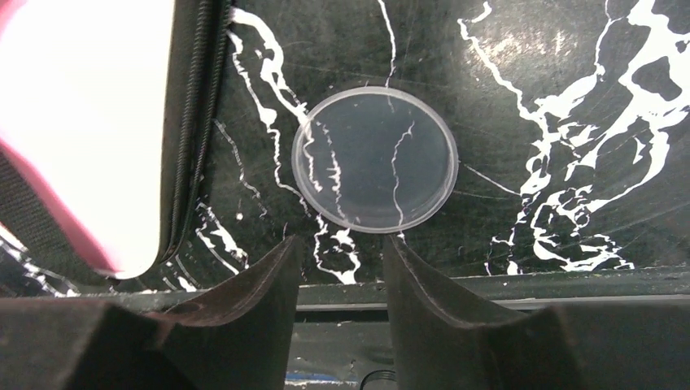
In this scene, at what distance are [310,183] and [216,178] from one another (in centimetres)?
4.6

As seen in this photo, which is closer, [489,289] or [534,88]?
[534,88]

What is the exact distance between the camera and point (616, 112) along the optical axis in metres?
0.122

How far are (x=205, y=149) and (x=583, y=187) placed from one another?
0.527ft

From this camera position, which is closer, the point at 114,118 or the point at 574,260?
the point at 114,118

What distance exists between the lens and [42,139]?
0.492 feet

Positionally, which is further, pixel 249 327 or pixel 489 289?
pixel 489 289

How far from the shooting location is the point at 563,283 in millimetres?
171

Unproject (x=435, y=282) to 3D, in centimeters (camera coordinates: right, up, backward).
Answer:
(2.4, -2.2, -9.3)

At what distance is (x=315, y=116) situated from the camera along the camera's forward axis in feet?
0.465

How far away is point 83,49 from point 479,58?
0.141 m

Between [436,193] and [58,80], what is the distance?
0.158m

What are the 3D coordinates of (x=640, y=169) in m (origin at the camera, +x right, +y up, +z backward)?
(0.113, 0.011, -0.133)

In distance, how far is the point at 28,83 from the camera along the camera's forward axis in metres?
0.138

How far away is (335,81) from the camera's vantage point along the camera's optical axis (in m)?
0.132

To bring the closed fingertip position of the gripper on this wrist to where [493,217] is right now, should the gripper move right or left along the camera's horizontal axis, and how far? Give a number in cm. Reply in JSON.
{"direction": "right", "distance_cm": 6.7}

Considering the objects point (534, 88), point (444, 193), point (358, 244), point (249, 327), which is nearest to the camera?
point (249, 327)

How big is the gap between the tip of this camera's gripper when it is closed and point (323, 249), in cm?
3.7

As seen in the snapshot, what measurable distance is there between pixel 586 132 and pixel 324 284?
144 mm

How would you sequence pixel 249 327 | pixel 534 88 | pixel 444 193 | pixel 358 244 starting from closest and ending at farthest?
pixel 249 327 < pixel 534 88 < pixel 444 193 < pixel 358 244

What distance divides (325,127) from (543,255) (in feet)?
0.382

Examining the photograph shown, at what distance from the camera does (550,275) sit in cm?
17.0

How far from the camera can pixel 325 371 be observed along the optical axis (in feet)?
0.841

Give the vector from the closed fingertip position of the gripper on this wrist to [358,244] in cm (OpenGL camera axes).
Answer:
(0.8, -0.3, -2.9)

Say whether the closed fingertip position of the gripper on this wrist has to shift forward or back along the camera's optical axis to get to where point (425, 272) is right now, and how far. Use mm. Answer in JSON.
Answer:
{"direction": "back", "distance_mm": 48}

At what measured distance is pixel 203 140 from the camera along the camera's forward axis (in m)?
0.149

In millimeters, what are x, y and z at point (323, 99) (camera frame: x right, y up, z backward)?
(-9, 39, -137)
